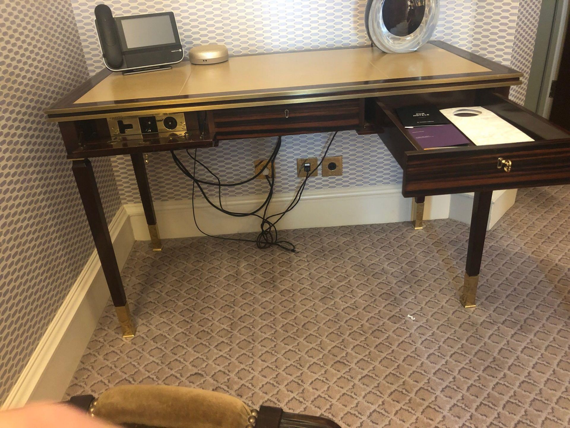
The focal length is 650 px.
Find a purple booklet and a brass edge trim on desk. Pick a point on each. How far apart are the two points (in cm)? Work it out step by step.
Purple booklet: pixel (438, 136), depth ≈ 168.5 cm
Brass edge trim on desk: pixel (283, 92), depth ≈ 174.5 cm
Gap across the image ≈ 42.0 cm
Depth gap = 174.5 - 168.5 = 6.0 cm
Total distance = √(gap across the image² + depth gap²) = √(42.0² + 6.0²) = 42.4 cm
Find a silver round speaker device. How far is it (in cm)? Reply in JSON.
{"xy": [208, 54], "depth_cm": 206.6}
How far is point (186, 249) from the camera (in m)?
2.437
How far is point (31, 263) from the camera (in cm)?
180.0
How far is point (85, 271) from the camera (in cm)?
208.3
